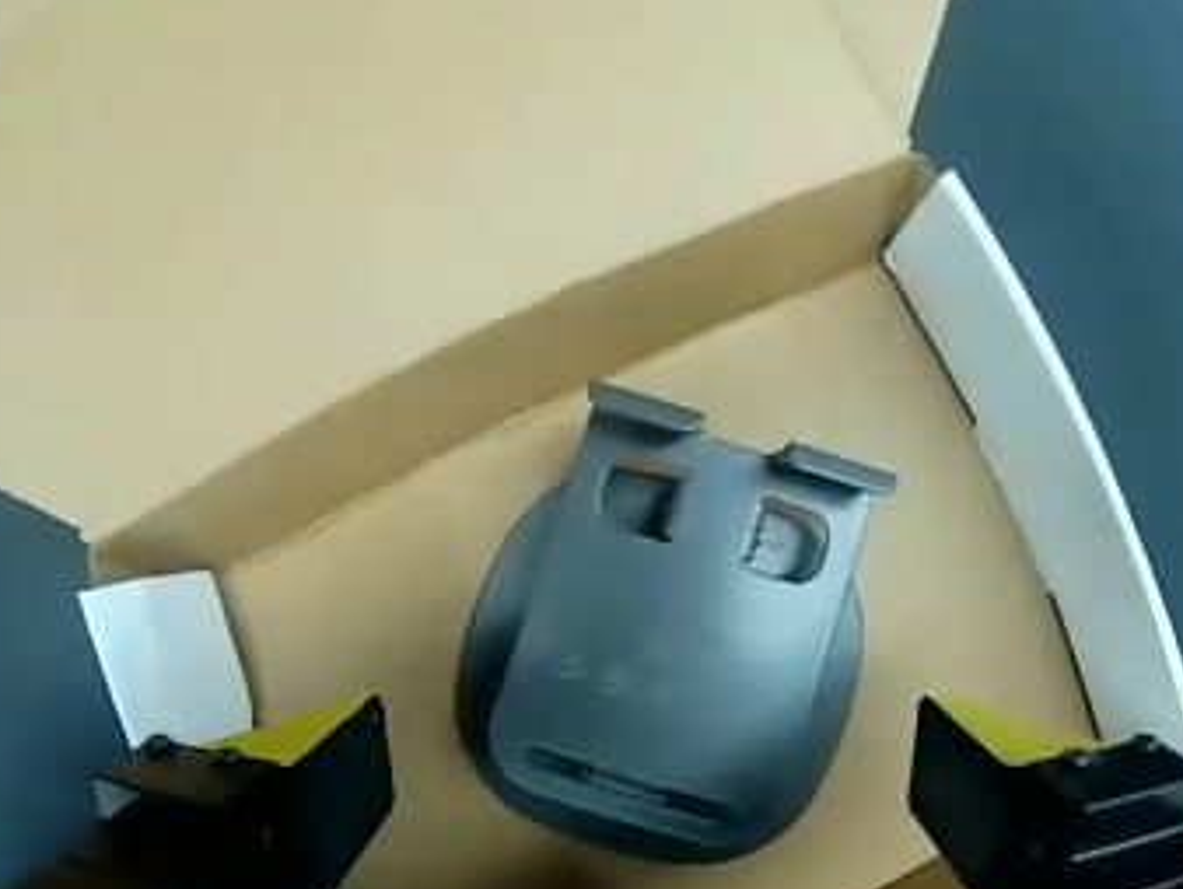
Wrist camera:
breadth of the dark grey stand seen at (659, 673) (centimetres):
8.4
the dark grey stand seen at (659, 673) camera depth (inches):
5.3
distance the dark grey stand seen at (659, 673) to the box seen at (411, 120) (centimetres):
11.6
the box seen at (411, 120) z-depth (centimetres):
12.6
